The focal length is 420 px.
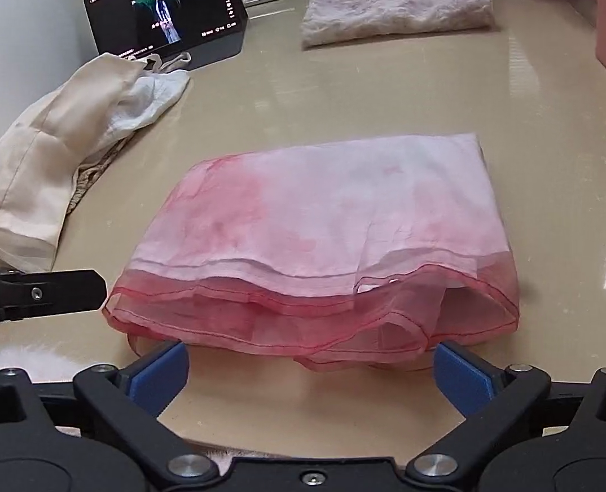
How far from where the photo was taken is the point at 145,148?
481 millimetres

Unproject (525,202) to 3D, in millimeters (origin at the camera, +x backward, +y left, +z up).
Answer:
(-279, -163, 31)

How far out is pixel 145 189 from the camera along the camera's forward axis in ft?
1.381

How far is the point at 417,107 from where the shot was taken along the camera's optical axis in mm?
388

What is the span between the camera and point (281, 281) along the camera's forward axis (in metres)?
0.255

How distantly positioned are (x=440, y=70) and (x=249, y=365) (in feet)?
1.210

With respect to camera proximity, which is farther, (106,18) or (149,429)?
(106,18)

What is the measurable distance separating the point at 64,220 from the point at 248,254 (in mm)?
293

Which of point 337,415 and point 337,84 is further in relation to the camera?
point 337,84

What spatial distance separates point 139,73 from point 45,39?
299 mm

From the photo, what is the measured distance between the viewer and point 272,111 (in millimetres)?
452

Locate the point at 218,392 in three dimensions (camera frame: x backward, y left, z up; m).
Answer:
(-0.250, 0.053, -0.092)

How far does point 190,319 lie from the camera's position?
25.4 cm

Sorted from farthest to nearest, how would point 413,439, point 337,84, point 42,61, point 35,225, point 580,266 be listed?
point 42,61 → point 337,84 → point 35,225 → point 580,266 → point 413,439

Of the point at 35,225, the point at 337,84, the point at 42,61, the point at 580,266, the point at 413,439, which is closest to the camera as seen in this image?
the point at 413,439

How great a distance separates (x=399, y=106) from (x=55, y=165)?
0.395 metres

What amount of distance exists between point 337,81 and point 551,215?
0.292 meters

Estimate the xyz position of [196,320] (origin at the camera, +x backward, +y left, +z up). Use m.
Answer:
(-0.252, 0.066, -0.046)

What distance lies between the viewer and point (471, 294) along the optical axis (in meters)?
0.196

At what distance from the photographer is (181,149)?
0.455 meters

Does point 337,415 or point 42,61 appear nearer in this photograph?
point 337,415

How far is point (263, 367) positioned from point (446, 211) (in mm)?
147

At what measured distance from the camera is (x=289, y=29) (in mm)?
621
